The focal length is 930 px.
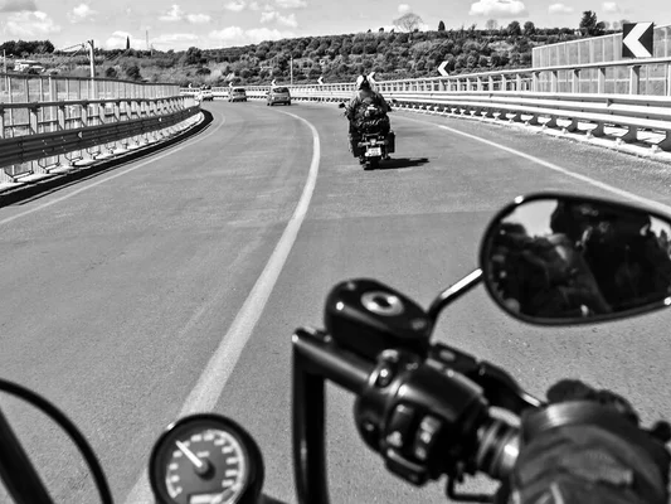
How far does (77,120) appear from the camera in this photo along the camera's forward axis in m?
24.0

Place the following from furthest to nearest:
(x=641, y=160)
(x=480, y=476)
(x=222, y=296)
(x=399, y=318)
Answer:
(x=641, y=160) → (x=222, y=296) → (x=480, y=476) → (x=399, y=318)

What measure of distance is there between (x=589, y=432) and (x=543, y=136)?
2092 cm

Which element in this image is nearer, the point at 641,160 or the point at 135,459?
the point at 135,459

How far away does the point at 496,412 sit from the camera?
423 cm

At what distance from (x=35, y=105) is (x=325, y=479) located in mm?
18723

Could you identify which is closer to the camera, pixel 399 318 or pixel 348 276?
pixel 399 318

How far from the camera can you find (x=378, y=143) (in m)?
17.2

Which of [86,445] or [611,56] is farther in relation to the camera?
[611,56]

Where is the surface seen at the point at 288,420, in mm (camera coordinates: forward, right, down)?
(4787, -238, 861)

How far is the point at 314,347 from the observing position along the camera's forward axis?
1700 mm

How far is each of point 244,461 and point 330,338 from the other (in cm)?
37

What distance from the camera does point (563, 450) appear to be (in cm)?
119

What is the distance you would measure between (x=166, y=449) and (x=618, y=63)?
55.4ft

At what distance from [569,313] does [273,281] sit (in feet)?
21.3

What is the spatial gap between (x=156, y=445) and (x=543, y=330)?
4.78 metres

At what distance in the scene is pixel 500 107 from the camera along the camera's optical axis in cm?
2712

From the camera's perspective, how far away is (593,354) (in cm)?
570

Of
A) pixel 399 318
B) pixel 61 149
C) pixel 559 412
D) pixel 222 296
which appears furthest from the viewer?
pixel 61 149

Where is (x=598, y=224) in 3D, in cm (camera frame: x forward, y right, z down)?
(168, 47, -5)

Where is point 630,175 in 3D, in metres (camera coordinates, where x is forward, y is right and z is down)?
(13.39, 4.23, -1.09)

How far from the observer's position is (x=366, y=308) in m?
1.65

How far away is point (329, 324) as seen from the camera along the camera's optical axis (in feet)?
5.51
